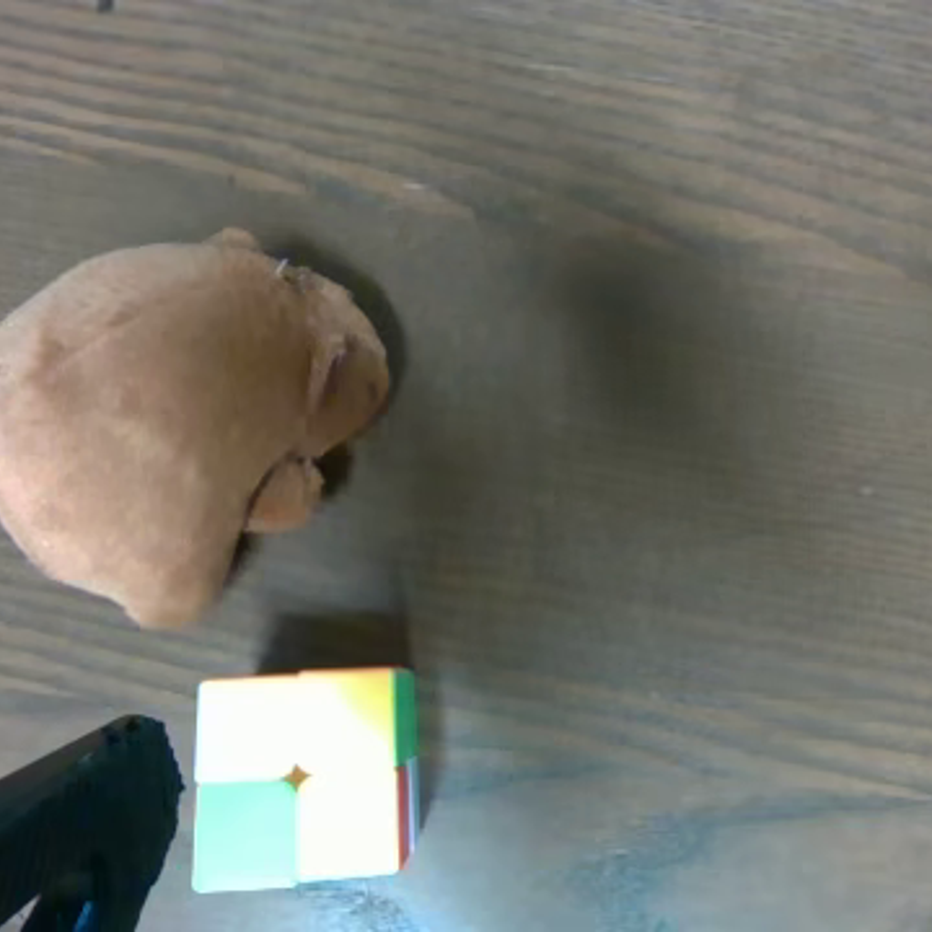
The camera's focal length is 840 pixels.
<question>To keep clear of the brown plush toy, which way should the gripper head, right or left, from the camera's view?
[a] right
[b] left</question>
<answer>[a]</answer>
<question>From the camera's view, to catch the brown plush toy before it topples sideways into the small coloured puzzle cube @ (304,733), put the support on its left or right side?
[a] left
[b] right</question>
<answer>[b]</answer>
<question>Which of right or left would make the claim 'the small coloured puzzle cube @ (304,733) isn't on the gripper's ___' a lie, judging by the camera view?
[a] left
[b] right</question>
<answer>[a]</answer>
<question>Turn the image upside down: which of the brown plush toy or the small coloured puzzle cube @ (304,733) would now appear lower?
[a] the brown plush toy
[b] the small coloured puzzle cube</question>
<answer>[a]</answer>
